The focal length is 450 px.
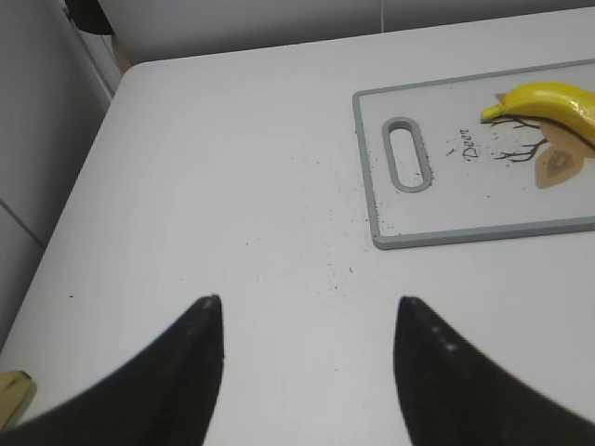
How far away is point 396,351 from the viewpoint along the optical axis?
0.116m

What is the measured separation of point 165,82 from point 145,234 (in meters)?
0.266

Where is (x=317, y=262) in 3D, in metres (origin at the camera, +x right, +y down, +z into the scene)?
(0.016, 0.051, 0.427)

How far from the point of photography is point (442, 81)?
1.798 feet

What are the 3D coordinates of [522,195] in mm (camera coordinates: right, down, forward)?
(208, -12, 431)

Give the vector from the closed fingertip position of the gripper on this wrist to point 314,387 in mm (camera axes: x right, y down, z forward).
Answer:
(9, 108, 238)

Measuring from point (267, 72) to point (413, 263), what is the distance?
0.350m

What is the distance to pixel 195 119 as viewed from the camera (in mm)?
585

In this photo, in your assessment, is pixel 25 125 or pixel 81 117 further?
pixel 81 117

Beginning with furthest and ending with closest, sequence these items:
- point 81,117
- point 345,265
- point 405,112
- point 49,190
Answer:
1. point 81,117
2. point 49,190
3. point 405,112
4. point 345,265

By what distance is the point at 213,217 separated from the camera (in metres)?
0.480

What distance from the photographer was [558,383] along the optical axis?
0.334 meters

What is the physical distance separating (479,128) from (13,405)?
1.658 feet

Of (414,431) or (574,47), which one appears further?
(574,47)

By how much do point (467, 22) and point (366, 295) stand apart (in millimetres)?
430

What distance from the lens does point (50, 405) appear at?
0.382 metres

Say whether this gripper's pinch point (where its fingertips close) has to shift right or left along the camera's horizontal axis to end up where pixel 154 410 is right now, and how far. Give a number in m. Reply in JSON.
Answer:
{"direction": "left", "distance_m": 0.025}

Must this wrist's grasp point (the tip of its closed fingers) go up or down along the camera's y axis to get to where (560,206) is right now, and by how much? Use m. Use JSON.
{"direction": "up", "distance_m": 0.034}

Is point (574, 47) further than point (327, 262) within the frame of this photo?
Yes

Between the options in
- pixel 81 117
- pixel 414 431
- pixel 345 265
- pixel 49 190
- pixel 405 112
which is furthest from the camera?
pixel 81 117

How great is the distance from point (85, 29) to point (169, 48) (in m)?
0.126

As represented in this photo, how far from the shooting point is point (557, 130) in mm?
474

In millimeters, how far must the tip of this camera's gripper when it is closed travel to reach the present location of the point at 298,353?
271

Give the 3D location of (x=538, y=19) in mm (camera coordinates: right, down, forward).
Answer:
(312, -248, 603)

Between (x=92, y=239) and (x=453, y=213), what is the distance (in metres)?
0.370

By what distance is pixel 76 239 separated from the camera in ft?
1.612

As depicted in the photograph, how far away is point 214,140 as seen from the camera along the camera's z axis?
55.5 cm
